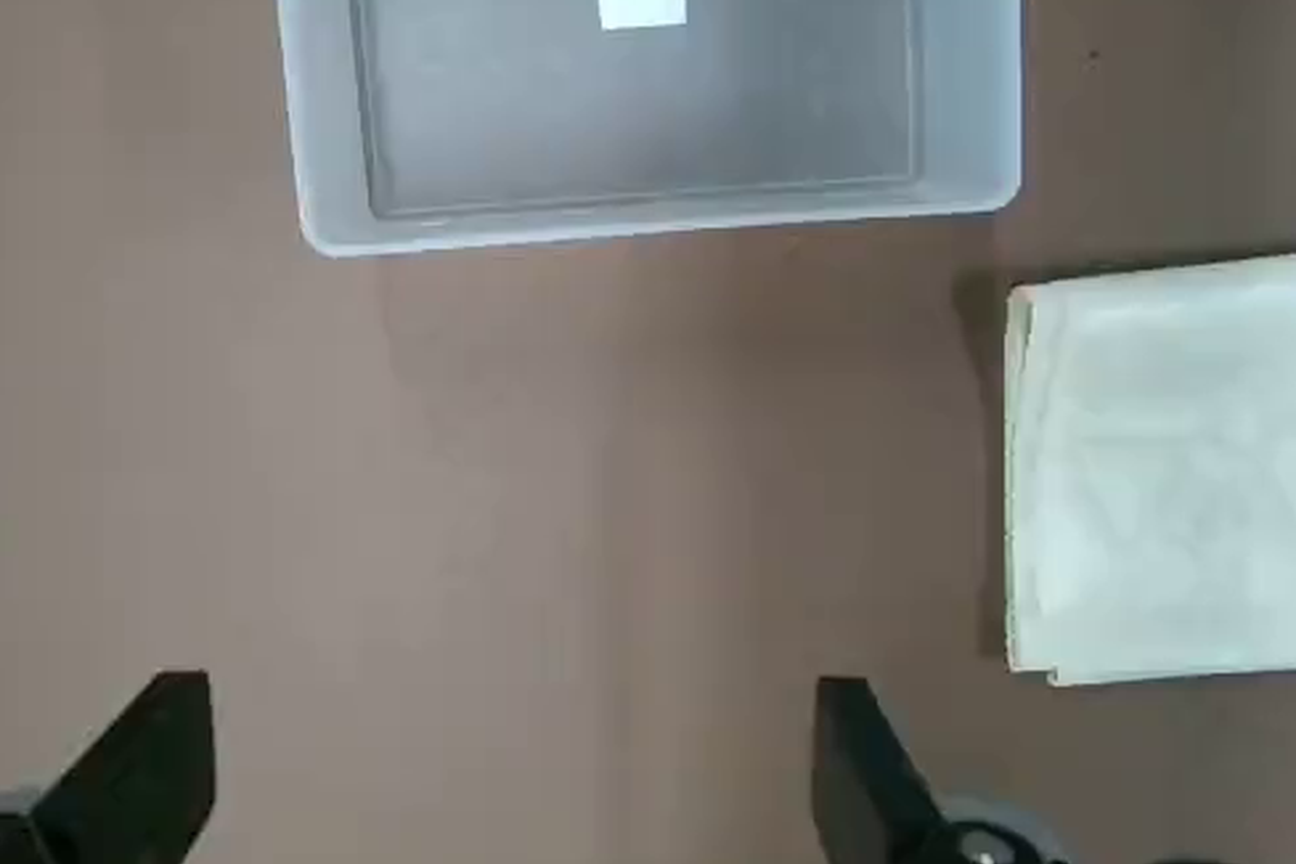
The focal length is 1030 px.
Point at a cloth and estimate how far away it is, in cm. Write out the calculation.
Position in the image: (1215, 417)
Edges: (1209, 266), (1216, 671)
Size in the image = √((1216 - 1209)² + (671 - 266)²) = 405 px
Physical size ≈ 23.7 cm
Distance = focal length · physical size / size in the image = 1030 · 23.7 / 405 = 60.3 cm
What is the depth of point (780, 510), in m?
0.586
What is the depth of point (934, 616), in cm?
59.6
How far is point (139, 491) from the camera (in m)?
0.584
